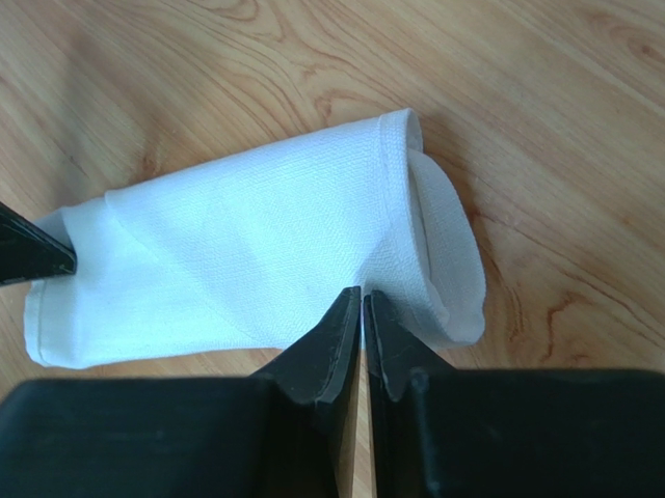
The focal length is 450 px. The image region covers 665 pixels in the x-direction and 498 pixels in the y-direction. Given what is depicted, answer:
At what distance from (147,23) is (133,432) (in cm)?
24.4

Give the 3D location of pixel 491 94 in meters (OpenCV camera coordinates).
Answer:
(0.053, -0.051, 0.143)

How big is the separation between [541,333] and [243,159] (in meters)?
0.13

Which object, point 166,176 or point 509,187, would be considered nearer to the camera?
point 509,187

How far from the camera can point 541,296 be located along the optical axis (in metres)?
0.14

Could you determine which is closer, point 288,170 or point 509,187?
point 509,187

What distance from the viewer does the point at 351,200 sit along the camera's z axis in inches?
5.95

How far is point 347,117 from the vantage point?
173mm

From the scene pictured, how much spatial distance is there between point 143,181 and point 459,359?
183 millimetres

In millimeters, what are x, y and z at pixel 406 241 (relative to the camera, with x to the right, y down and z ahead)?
(23, -2, 137)

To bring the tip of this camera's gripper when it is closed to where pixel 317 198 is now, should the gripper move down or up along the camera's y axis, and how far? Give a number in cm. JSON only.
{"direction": "up", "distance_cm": 3.4}

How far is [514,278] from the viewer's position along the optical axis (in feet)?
0.48

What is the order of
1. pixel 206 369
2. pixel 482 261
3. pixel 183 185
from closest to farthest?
pixel 482 261, pixel 183 185, pixel 206 369

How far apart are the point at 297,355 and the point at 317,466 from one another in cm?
3.3

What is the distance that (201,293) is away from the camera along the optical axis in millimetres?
208

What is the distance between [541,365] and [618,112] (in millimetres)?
83

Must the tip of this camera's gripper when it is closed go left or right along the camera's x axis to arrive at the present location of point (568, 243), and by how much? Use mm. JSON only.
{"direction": "right", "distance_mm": 64}

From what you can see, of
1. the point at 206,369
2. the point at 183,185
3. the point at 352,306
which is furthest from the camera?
the point at 206,369

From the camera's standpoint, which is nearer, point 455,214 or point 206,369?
point 455,214

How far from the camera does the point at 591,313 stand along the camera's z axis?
0.13 m

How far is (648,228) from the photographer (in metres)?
0.12

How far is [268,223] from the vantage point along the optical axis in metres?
0.17

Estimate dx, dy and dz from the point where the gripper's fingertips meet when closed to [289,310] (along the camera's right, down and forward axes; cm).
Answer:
(-2.7, 0.8, 3.2)

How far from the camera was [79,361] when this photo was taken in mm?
261

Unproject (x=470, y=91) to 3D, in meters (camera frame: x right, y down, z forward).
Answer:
(0.046, -0.053, 0.147)

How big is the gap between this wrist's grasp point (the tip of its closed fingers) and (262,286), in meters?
0.05

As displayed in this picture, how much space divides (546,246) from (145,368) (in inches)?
8.70
